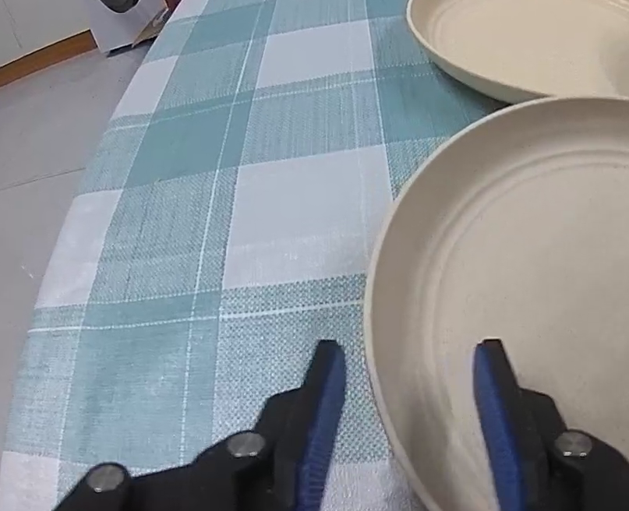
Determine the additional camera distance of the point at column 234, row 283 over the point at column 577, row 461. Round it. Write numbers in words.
Fourteen centimetres.
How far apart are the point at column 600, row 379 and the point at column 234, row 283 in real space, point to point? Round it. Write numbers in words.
Fifteen centimetres.
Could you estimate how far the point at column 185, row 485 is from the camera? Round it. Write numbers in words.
Eight centimetres.
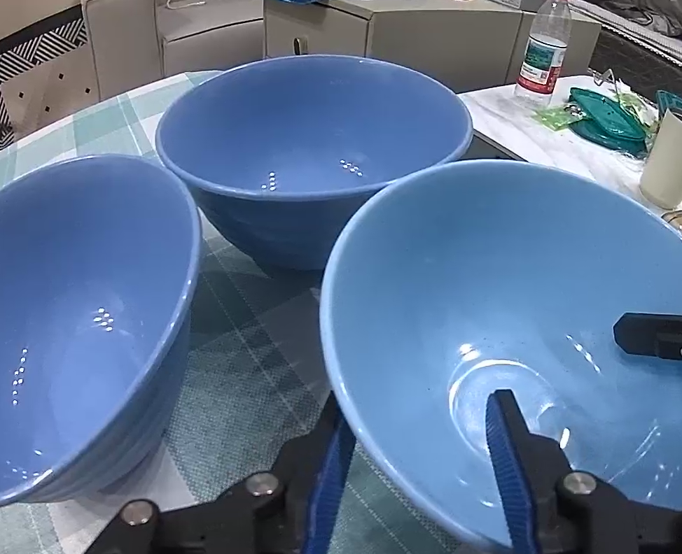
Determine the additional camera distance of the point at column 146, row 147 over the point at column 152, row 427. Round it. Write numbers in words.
Twenty-two centimetres.
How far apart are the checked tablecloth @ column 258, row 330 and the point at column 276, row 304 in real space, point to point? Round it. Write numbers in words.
Two centimetres.
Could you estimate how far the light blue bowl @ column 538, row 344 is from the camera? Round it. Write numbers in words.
Nineteen centimetres.
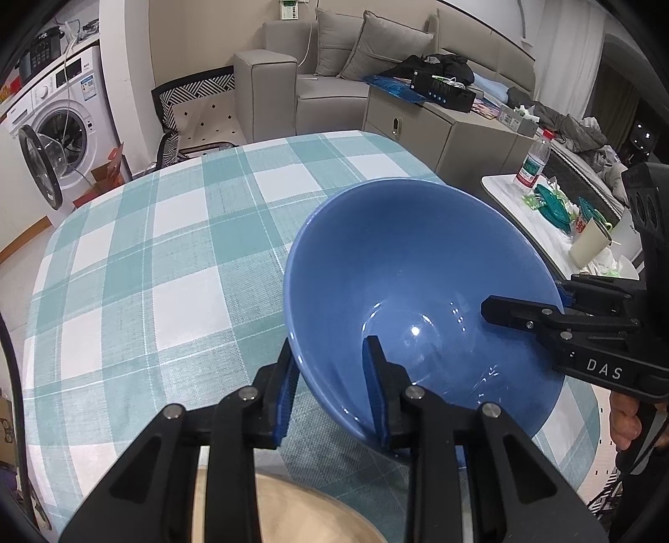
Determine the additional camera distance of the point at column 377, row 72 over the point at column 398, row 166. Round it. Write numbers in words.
Sixty-six centimetres.
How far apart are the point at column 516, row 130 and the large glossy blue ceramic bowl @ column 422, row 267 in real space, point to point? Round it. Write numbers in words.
Eighty-five centimetres.
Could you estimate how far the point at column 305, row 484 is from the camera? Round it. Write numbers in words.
Fourteen centimetres.
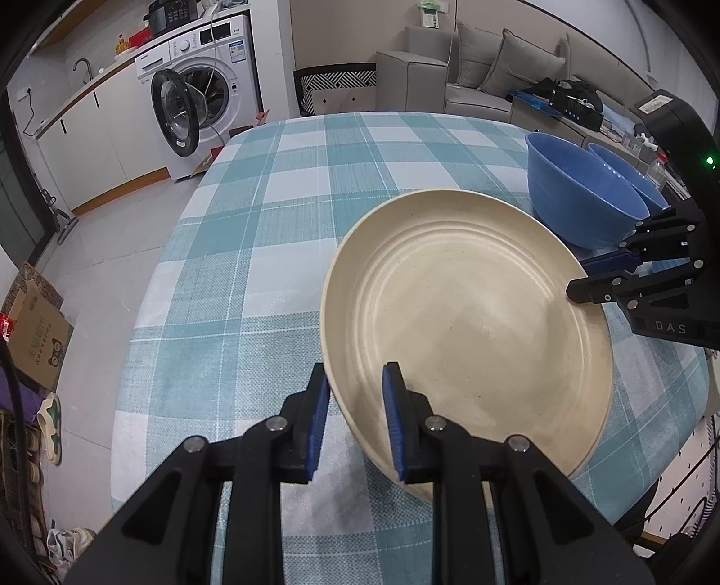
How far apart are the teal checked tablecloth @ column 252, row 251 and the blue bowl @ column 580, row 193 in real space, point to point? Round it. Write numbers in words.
Twenty-nine centimetres.
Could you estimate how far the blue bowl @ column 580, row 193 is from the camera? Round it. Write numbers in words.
Sixteen centimetres.
